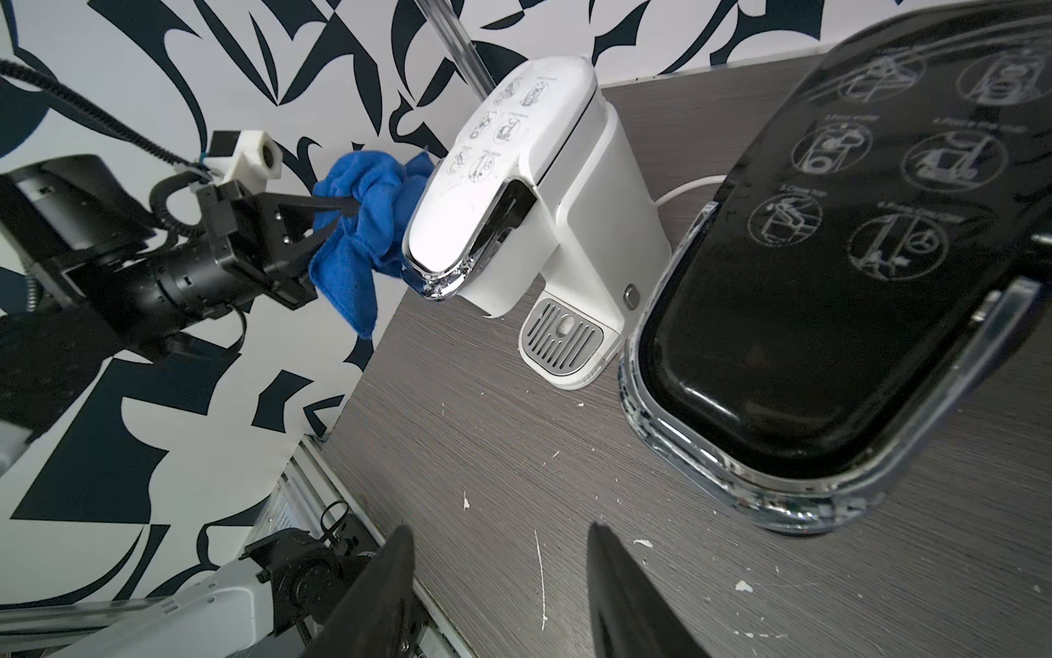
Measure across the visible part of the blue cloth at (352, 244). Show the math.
Physical size ~ 12.7 cm
Opposite edges: (334, 305), (381, 152)
Size in pixels = sqrt((381 - 334)**2 + (305 - 152)**2) = 160 px
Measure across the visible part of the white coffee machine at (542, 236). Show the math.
Physical size ~ 17.1 cm
Opposite edges: (489, 315), (620, 123)
Size in pixels = sqrt((620 - 489)**2 + (315 - 123)**2) = 232 px
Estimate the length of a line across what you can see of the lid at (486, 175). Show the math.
Physical size ~ 17.7 cm
Opposite edges: (425, 268), (566, 56)
Size in pixels = sqrt((566 - 425)**2 + (268 - 56)**2) = 255 px
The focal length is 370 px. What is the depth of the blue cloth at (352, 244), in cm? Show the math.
Depth = focal length * physical size / size in pixels = 370 * 12.7 / 160 = 29.4 cm
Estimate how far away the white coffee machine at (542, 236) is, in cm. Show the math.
Depth = focal length * physical size / size in pixels = 370 * 17.1 / 232 = 27.3 cm
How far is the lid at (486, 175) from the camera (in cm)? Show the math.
Depth = focal length * physical size / size in pixels = 370 * 17.7 / 255 = 25.7 cm
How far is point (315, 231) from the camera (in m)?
0.298
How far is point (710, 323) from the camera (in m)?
0.140
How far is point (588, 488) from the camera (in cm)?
37.2
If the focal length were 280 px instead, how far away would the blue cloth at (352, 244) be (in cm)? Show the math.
Depth = focal length * physical size / size in pixels = 280 * 12.7 / 160 = 22.2 cm
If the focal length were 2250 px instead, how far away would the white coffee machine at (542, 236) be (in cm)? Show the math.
Depth = focal length * physical size / size in pixels = 2250 * 17.1 / 232 = 165.8 cm
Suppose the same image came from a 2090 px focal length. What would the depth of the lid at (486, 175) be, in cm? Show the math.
Depth = focal length * physical size / size in pixels = 2090 * 17.7 / 255 = 145.1 cm
